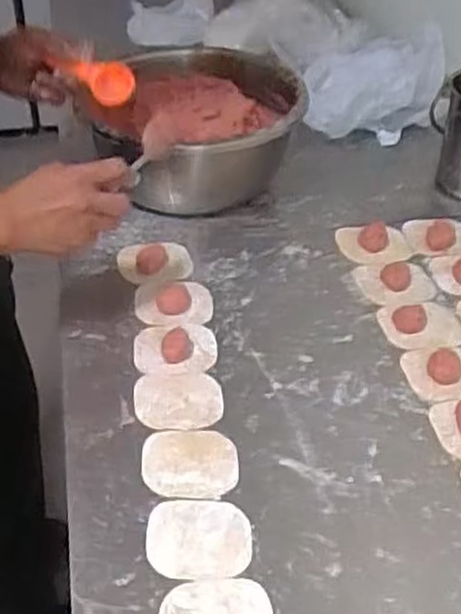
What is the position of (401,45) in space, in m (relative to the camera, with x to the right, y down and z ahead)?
(0.248, -0.381, 1.123)

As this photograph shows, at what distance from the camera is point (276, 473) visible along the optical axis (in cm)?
63.7

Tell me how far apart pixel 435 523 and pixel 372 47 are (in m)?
0.778

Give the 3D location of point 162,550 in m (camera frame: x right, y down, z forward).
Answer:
(-0.054, 0.194, 0.572)

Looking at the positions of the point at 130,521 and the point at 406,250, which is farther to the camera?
the point at 406,250

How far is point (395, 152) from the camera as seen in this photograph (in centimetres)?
107.4

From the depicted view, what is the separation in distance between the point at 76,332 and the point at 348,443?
303 mm

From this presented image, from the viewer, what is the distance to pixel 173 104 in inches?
37.11

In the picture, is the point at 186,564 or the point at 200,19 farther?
the point at 200,19

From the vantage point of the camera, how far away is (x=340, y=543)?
1.921ft

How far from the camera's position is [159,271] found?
84.9 centimetres

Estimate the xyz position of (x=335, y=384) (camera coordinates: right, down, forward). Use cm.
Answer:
(10.2, 7.6, 72.2)

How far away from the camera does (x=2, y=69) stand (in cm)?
83.6

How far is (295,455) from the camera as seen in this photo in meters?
0.654

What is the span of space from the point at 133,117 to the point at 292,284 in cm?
28.4

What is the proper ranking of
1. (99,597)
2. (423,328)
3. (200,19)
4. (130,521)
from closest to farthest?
(99,597)
(130,521)
(423,328)
(200,19)

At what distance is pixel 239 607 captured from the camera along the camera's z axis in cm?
53.5

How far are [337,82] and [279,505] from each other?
0.687 m

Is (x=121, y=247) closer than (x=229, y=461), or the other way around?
(x=229, y=461)

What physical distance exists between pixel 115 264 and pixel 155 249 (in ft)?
0.167

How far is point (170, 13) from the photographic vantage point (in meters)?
1.333

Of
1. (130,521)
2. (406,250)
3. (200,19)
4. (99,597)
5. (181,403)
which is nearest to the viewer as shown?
(99,597)

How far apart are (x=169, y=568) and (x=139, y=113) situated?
58.8 cm
